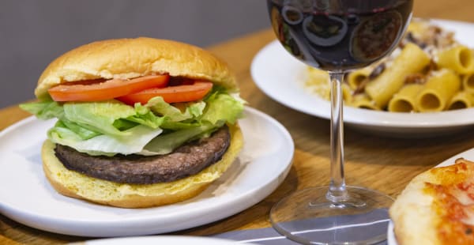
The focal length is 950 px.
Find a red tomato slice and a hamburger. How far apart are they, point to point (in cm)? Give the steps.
Red tomato slice: at (106, 88), depth ≈ 53.2 cm
Hamburger: at (137, 121), depth ≈ 53.1 cm
Difference in the image plane ≈ 2.5 cm
Depth difference = 53.2 - 53.1 = 0.1 cm
Straight-line distance = √(difference in the image plane² + depth difference²) = √(2.5² + 0.1²) = 2.5 cm
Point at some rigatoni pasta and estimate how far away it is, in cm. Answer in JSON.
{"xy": [396, 74], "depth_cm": 66.8}
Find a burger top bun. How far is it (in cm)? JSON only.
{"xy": [134, 62], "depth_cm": 54.1}
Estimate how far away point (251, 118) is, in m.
0.643
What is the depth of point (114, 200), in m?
0.524
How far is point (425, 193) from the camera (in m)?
0.454
